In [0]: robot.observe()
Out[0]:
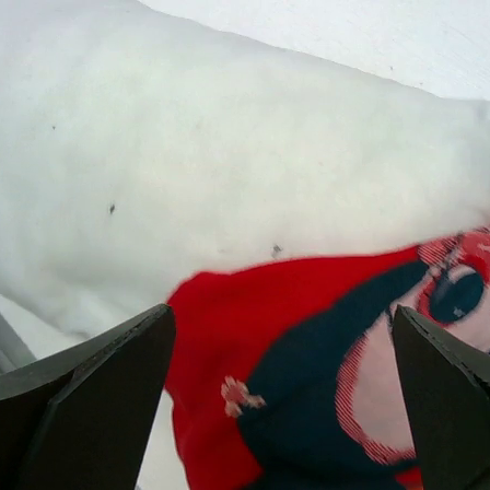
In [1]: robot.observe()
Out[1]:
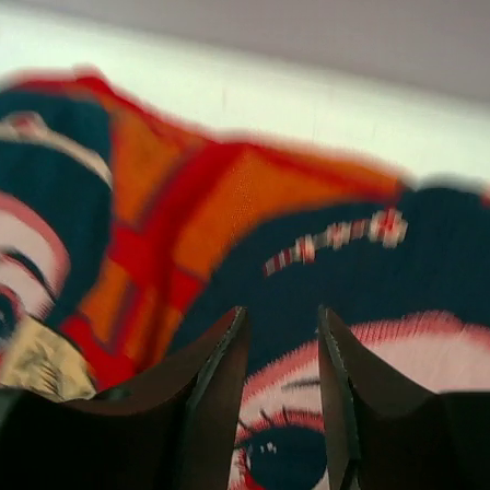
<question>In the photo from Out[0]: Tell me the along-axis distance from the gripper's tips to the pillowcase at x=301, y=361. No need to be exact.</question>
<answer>1 in.</answer>
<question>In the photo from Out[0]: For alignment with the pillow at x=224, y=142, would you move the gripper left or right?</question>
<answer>Left.</answer>
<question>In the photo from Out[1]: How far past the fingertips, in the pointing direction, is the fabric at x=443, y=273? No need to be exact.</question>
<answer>3 in.</answer>
